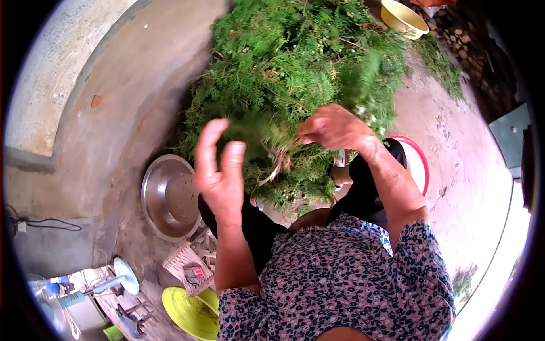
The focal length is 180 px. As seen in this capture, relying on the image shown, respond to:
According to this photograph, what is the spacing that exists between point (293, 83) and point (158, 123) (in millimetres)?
783

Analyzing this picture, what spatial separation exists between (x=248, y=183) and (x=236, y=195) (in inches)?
16.82

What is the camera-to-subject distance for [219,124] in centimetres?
23.1

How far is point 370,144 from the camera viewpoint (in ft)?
0.756

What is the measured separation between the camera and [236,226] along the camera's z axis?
0.823 feet

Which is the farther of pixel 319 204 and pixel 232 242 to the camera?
pixel 319 204

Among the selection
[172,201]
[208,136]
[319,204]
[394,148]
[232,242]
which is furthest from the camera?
[172,201]

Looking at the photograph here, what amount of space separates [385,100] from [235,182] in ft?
3.138

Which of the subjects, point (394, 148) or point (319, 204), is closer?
point (394, 148)

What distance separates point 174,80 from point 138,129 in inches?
13.19

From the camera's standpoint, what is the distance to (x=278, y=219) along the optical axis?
0.842 meters

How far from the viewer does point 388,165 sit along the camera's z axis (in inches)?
9.28

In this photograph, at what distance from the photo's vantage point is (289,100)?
0.544m

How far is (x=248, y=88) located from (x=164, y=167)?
30.29 inches

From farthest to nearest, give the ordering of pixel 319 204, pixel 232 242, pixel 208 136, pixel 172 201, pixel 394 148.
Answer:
pixel 172 201, pixel 319 204, pixel 394 148, pixel 232 242, pixel 208 136

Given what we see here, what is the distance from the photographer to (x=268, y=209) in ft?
2.807

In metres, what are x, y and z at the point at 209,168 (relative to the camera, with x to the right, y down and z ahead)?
(-0.076, -0.002, 0.215)

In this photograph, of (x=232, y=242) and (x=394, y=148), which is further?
(x=394, y=148)

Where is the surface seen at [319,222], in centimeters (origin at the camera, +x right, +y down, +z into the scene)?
(15.8, 16.5, 51.4)

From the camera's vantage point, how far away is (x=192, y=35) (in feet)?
2.033

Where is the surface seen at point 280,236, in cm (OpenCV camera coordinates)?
(3.4, 19.1, 47.4)

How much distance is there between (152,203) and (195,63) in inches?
34.55

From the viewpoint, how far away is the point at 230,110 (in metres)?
0.586
